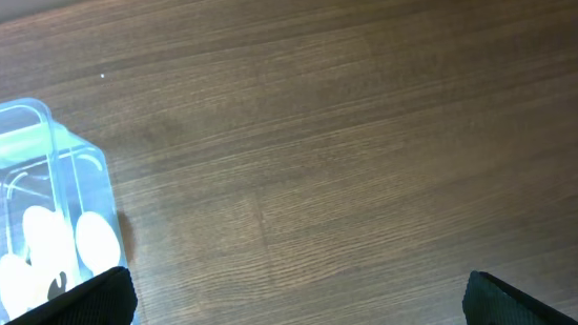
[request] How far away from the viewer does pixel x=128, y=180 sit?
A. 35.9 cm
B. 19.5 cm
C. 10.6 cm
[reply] A. 35.9 cm
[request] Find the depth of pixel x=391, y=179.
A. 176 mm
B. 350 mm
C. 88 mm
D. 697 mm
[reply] B. 350 mm
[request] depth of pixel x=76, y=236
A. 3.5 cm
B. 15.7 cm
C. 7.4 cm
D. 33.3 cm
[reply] D. 33.3 cm
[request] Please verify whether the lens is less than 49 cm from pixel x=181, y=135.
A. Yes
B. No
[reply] A. Yes
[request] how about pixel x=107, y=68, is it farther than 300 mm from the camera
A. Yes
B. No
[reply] A. Yes
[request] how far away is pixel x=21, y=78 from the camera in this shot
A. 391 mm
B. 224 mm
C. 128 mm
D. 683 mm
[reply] A. 391 mm
